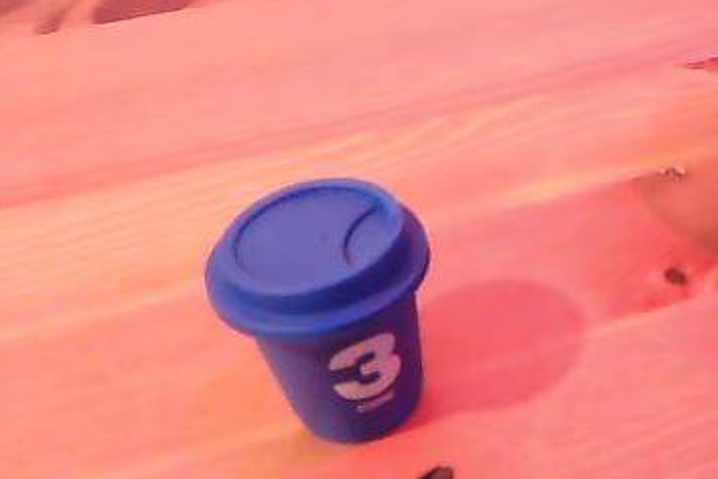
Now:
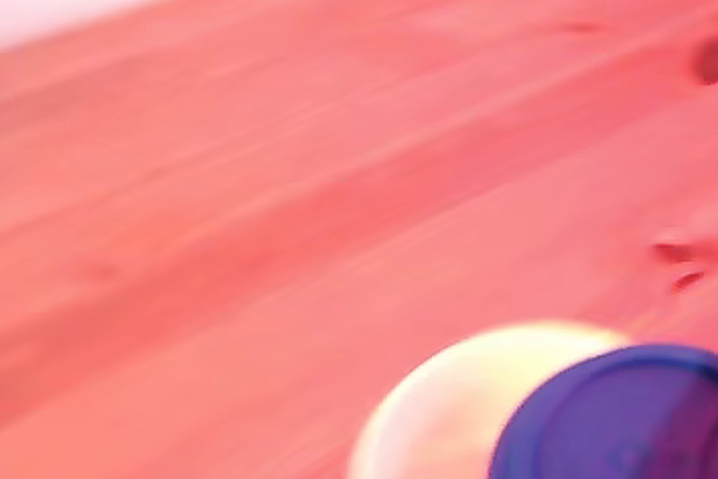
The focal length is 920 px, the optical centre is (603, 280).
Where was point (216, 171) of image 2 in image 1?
out of view
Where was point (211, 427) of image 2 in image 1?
[559, 6]
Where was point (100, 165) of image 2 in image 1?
out of view
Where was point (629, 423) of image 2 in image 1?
moved
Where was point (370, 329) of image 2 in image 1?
out of view
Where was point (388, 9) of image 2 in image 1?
out of view
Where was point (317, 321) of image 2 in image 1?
out of view
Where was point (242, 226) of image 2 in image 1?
out of view
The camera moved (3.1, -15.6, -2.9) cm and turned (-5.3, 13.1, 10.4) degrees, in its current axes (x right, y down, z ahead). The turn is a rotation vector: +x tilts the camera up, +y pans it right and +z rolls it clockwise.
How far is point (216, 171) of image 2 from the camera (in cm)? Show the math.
Match in image 1: out of view, so can't triangulate
Estimated depth ~ 39.4 cm
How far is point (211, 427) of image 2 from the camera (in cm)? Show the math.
Match in image 1: (559, 6)
Lens distortion: small
With the camera's turn undone = (559, 6) rotated by (5.3, -13.1, -10.4) degrees = (276, -71)
Shift in y = -71 - 427 = -498 px
Pixels from centre = -71 - 280 = -351 px
Depth = (focal length * move down - pixels from centre * move ahead) / shift = (920 * (-15.6) - (-351) * (-2.9)) / (-498) = (-14352 - 1017.9) / (-498) = -15369.9 / (-498) = 30.9 cm
